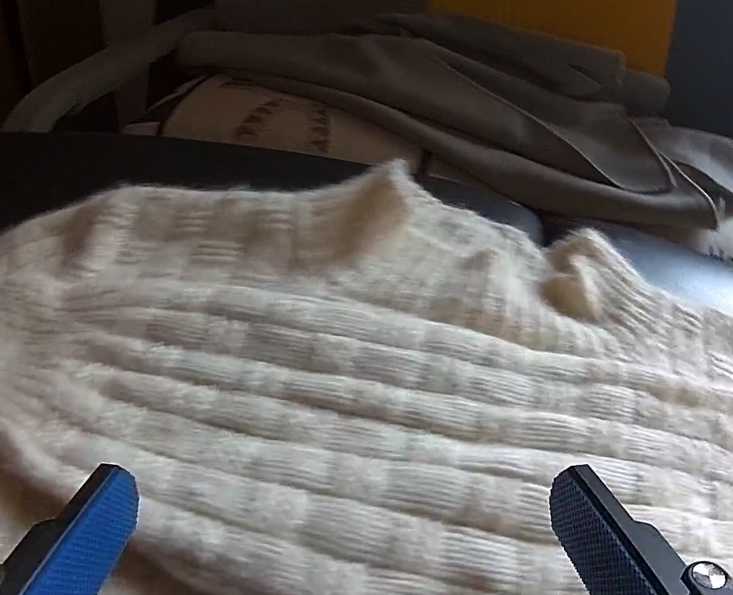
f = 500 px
Q: Find the depth of the point at (202, 54). A rough figure will do.
A: 67 centimeters.
Q: Between the point at (343, 133) and the point at (312, 429), what's the distance? A rough figure will do.
A: 47 centimeters.
Q: Q: distance between the point at (202, 54) and the point at (397, 394)? A rough figure will do.
A: 70 centimeters.
Q: What's the camera depth reading for the point at (374, 544)? A rough figure will do.
A: 12 centimeters.
Q: Depth-wise, which is further back, the point at (312, 429) or the point at (343, 133)?
A: The point at (343, 133).
